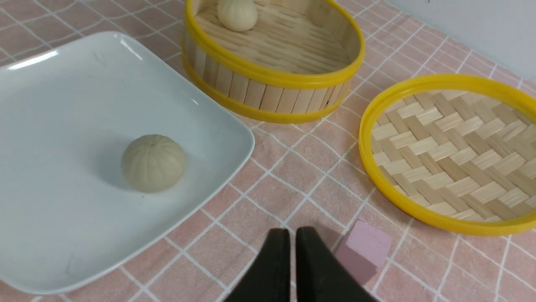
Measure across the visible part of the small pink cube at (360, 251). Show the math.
Real size ≈ 3.7 cm
Opposite edges: (342, 240), (383, 265)
Apparent size = sqrt((383 - 342)^2 + (265 - 240)^2) = 48 px
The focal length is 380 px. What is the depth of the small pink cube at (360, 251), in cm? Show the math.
Depth = focal length * real size / apparent size = 380 * 3.7 / 48 = 29.3 cm
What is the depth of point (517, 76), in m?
0.653
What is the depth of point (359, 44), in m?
0.476
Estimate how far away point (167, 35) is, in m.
0.500
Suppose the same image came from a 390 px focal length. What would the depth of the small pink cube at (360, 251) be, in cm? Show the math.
Depth = focal length * real size / apparent size = 390 * 3.7 / 48 = 30.1 cm
